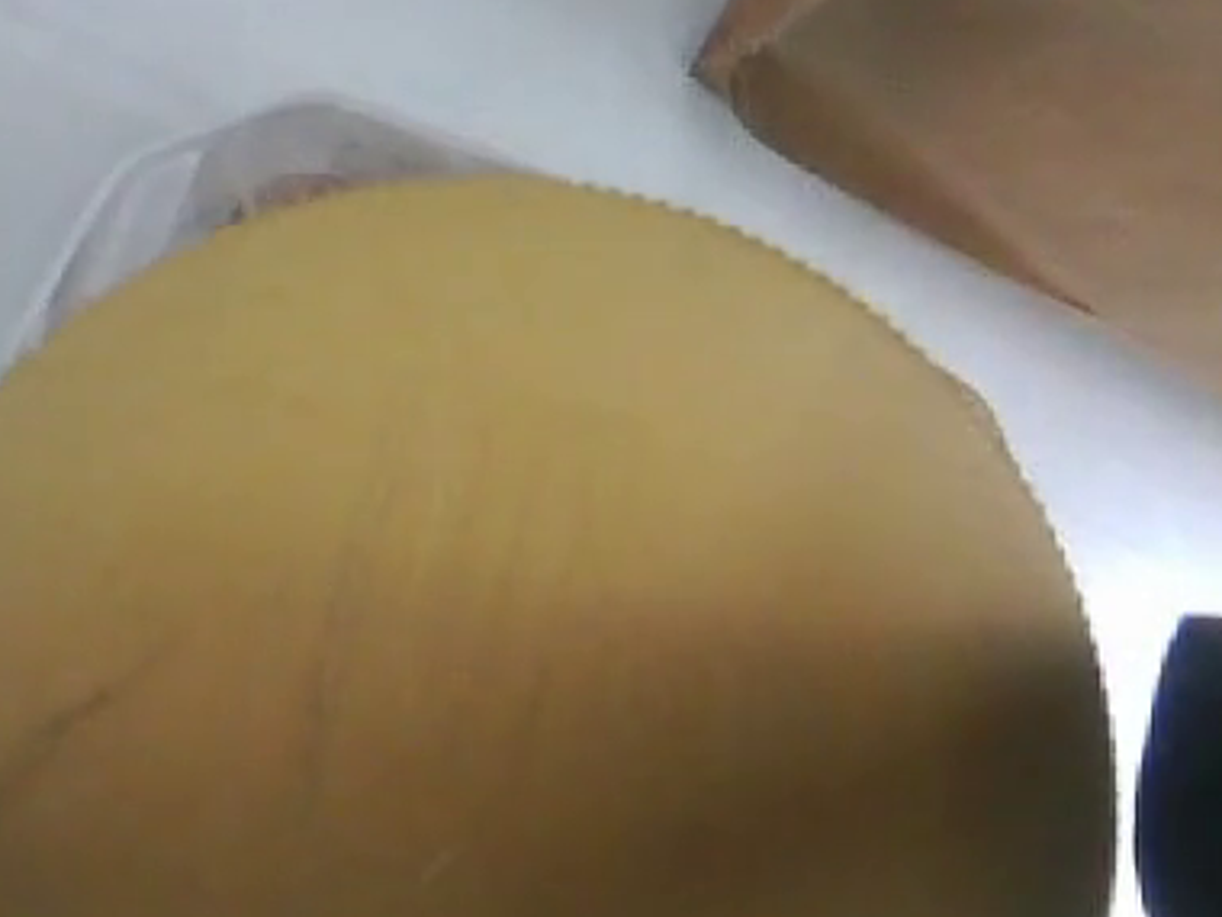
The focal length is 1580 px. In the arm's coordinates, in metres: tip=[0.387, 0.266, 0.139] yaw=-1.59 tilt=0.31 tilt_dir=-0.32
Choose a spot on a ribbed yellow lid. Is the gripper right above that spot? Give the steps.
Ribbed yellow lid: pixel (458, 725)
Spot straight below the gripper: (490, 811)
Gap right in the image ≈ -0.003 m
Gap up in the image ≈ 0.009 m
Image right, in the arm's axes = (cos(yaw), sin(yaw)) = (cos(-1.59), sin(-1.59)) = (-0.019, -1.000)
Image up, in the arm's axes = (-sin(yaw), cos(yaw)) = (1.000, -0.019)
Move = gap right · image right + gap up · image up = -0.003 · (-0.019, -1.000) + 0.009 · (1.000, -0.019) = (0.009, 0.003) m
New position = tip + move = (0.387, 0.266) + (0.009, 0.003) = (0.396, 0.269) m
Length of the move = √(0.009² + 0.003²) = 0.009 m
Lined up (within 0.02 m)? 0.009 < 0.02, so yes
